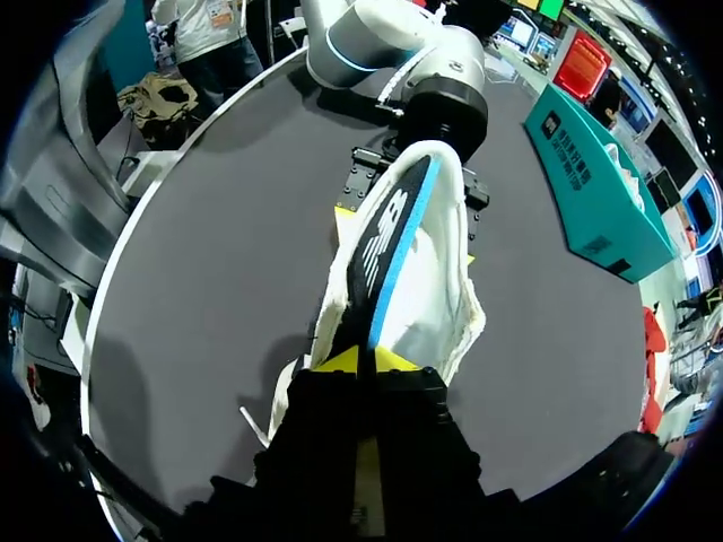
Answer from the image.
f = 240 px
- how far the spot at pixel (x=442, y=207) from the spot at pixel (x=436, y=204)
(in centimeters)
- Around 0.4 centimeters.
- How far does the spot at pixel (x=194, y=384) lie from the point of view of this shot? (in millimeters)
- Around 158 millimeters.
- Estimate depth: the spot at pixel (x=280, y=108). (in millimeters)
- Around 330 millimeters.
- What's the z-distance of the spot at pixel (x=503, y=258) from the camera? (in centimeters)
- Around 24.6 centimeters.
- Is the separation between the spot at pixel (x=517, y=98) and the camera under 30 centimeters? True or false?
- False.
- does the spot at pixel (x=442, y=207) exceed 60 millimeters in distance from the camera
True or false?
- True.
